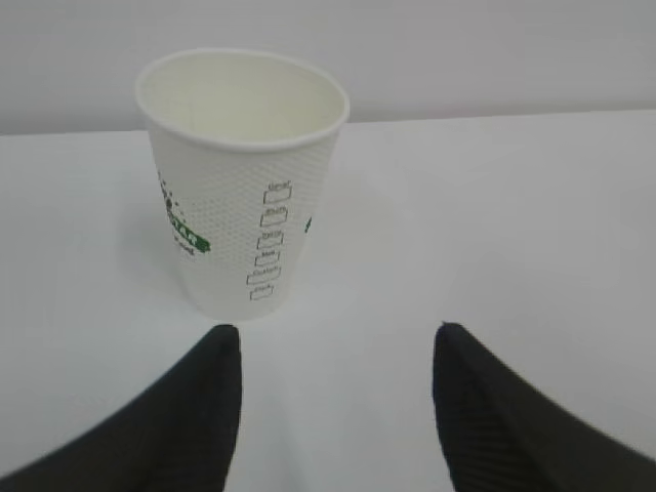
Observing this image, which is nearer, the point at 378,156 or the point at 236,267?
the point at 236,267

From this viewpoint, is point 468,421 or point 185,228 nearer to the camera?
point 468,421

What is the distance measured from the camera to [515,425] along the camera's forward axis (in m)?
0.08

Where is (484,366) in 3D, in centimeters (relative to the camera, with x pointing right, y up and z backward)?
(2.9, -2.5, -9.4)

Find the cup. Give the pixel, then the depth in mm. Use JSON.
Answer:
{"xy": [241, 179], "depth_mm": 187}

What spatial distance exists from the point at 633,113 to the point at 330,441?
1.676 ft

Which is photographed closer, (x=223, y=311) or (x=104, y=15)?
(x=223, y=311)

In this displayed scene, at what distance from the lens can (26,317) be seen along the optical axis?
9.58 inches

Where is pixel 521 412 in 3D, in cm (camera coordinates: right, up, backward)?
(3.0, -2.9, -7.9)

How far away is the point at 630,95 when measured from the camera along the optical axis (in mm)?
567

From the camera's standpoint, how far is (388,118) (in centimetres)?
48.5

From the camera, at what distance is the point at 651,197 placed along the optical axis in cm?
41.1

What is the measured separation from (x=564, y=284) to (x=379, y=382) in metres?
0.15

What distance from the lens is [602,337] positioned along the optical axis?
28.3 centimetres

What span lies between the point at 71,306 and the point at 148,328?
1.60 inches

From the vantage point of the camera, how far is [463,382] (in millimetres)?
96

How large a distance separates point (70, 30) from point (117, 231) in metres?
0.16

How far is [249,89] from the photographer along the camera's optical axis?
24.7cm
